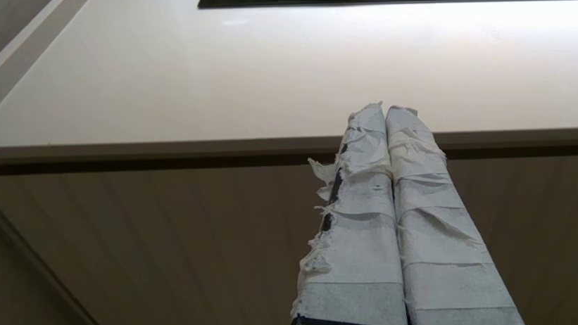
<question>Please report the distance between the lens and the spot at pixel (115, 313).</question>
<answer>0.715 m.</answer>
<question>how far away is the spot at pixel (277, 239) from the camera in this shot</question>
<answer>0.552 m.</answer>
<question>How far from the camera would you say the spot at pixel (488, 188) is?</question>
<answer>0.475 m.</answer>
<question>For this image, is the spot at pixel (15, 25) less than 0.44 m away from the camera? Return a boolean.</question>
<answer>False</answer>
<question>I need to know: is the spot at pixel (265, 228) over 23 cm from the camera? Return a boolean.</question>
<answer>True</answer>
